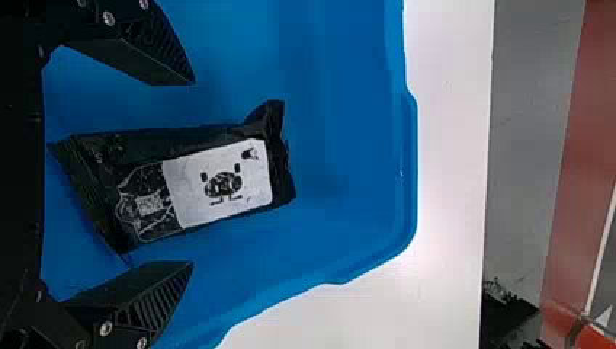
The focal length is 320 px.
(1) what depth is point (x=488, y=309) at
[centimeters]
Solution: The camera is 172.4 centimetres from point (x=488, y=309).
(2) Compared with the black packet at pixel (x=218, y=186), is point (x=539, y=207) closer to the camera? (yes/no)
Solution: No
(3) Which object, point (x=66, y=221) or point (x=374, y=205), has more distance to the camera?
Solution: Point (x=374, y=205), by depth.
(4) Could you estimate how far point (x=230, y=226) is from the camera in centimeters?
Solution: I'd estimate 27.2 centimetres.
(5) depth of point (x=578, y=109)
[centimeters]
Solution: It's 191.1 centimetres away.
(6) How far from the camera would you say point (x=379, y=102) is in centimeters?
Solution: 22.0 centimetres.
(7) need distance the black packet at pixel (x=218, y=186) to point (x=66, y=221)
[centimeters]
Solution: Somewhere around 8.8 centimetres.
